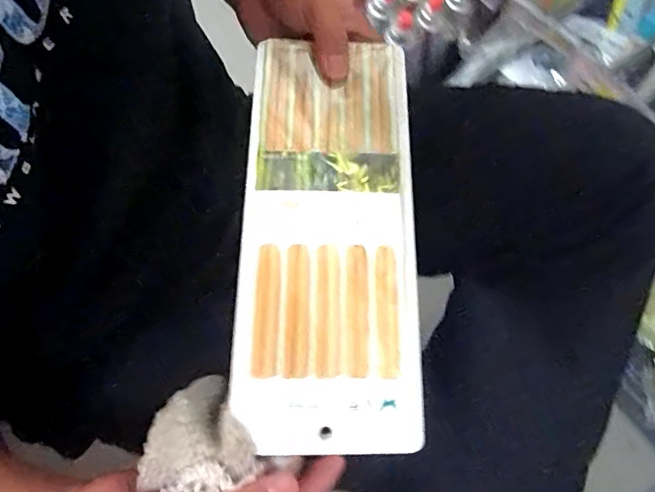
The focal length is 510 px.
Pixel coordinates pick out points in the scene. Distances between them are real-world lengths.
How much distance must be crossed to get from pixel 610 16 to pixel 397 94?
23.27 inches

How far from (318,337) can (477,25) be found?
79.4 centimetres

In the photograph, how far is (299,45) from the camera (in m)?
0.37

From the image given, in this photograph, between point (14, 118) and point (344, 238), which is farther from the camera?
point (344, 238)

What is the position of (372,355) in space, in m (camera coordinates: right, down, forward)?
(0.026, 0.063, 0.296)

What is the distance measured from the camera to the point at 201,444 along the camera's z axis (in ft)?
0.91

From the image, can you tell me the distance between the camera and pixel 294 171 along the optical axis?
334 millimetres

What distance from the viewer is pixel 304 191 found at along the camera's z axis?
327 millimetres

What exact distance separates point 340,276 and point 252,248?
58mm

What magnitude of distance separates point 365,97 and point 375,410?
0.691 feet

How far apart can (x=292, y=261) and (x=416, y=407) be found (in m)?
0.11

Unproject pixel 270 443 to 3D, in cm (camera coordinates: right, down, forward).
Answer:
(-3.2, 11.2, 29.4)

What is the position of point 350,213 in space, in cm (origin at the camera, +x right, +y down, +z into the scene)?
(1.5, -2.1, 32.3)

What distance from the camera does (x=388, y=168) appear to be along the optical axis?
13.25 inches

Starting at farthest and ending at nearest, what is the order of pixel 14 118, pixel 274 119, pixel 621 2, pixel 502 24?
pixel 502 24, pixel 621 2, pixel 274 119, pixel 14 118

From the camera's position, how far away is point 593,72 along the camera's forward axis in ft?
1.80

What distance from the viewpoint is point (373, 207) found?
12.82 inches

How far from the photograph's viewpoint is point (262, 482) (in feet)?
0.90

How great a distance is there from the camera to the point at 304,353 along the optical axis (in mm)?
297

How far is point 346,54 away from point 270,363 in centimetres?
22.1

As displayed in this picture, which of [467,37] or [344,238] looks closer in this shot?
[344,238]

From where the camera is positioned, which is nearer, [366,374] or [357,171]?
[366,374]

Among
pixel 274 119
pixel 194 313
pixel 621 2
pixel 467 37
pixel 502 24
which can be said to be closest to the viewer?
pixel 274 119
